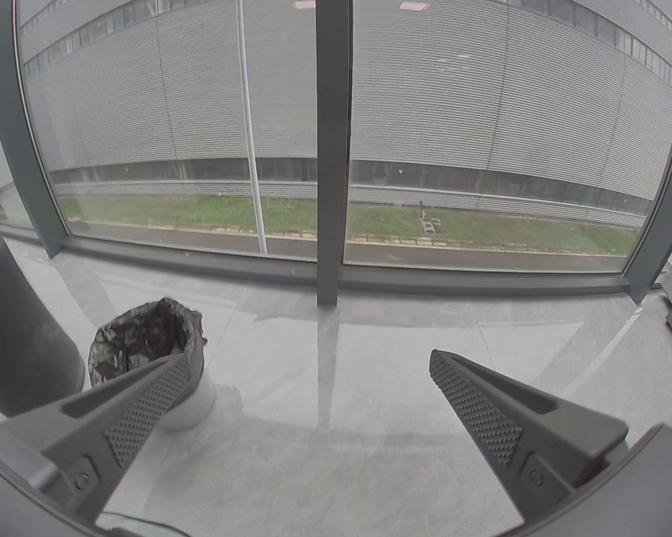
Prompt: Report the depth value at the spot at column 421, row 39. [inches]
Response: I'd say 18.3in.

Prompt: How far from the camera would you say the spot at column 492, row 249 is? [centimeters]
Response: 86.3cm, roughly.

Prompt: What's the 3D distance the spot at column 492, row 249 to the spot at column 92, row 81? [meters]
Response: Roughly 1.589m in a straight line.

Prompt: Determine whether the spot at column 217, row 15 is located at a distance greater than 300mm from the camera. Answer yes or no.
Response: yes

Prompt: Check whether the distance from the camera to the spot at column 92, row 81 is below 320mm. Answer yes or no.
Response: no

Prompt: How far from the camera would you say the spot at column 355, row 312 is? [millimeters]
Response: Looks like 816mm.

